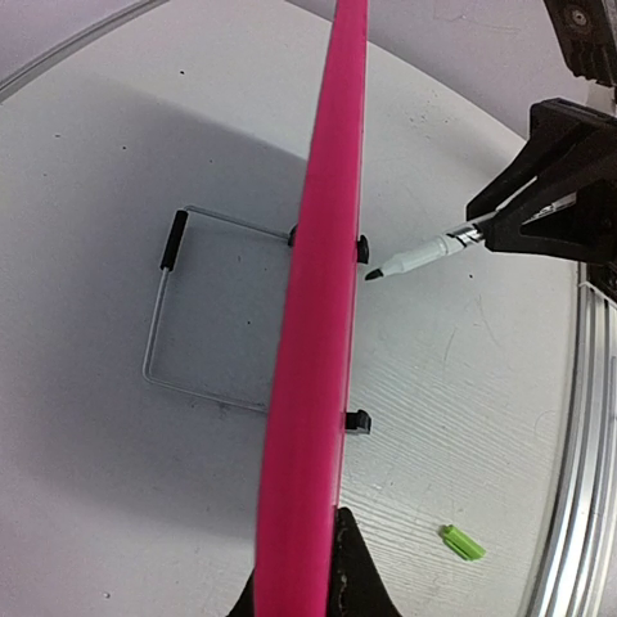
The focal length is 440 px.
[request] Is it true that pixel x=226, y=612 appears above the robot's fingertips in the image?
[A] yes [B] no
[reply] B
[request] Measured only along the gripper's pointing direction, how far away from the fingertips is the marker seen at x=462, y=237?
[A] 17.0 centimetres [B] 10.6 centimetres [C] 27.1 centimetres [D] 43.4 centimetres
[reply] B
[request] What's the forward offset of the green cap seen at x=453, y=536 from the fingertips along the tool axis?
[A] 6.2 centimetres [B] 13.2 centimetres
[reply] B
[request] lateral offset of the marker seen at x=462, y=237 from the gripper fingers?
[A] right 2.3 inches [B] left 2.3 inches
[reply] A
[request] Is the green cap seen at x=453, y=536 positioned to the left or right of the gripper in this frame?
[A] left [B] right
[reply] B
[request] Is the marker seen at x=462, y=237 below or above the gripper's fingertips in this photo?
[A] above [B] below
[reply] A
